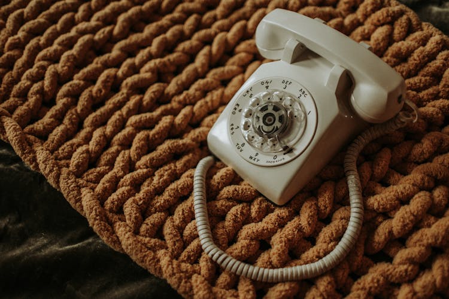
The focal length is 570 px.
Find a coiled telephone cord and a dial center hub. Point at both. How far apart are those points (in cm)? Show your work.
Coiled telephone cord: pixel (340, 245), depth ≈ 70.5 cm
Dial center hub: pixel (270, 119), depth ≈ 76.1 cm
Difference across the image ≈ 18.0 cm
Depth difference = 76.1 − 70.5 = 5.6 cm
Distance = √(difference across the image² + depth difference²) = √(18.0² + 5.6²) = 18.9 cm
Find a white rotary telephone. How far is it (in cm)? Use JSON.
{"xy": [302, 124], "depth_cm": 74.9}
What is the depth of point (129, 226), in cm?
75.9
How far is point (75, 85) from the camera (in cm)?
84.7
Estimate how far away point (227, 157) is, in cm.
78.7
